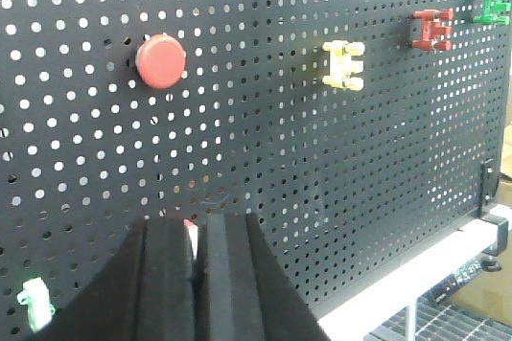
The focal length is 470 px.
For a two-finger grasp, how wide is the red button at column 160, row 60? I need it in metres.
Close to 0.038 m.
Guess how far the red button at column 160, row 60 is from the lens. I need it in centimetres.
It's about 33.0 cm away.
